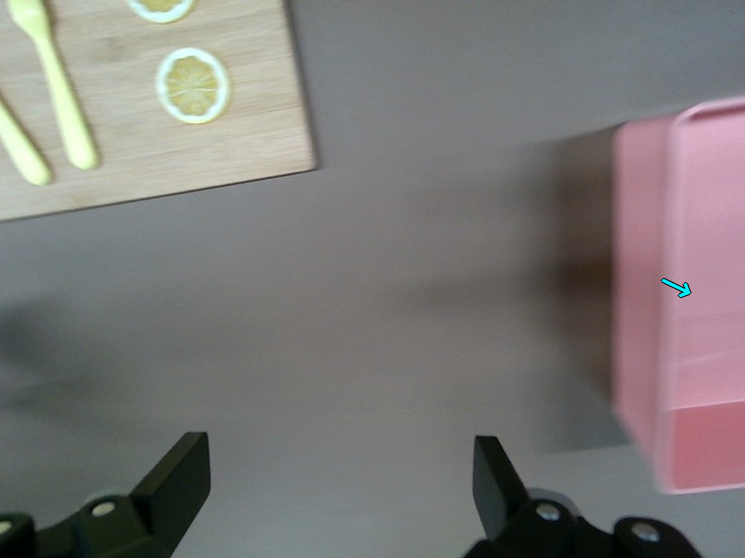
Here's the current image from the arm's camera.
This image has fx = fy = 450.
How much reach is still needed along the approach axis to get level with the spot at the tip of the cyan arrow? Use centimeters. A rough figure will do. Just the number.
27
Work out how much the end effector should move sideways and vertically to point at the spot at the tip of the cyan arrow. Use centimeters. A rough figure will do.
32 right, then 2 up
